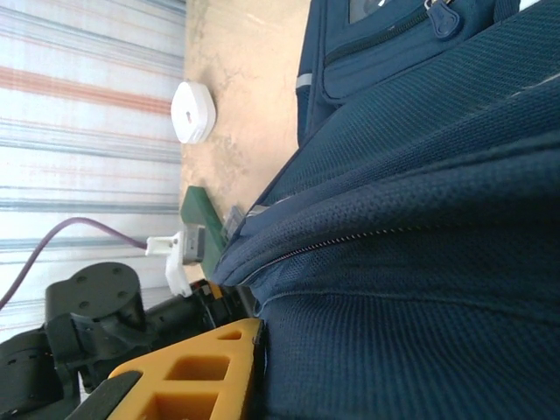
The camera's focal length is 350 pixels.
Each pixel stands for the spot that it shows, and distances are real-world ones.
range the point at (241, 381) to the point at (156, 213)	0.748 m
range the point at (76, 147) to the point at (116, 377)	0.719 m
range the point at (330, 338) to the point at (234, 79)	0.531 m
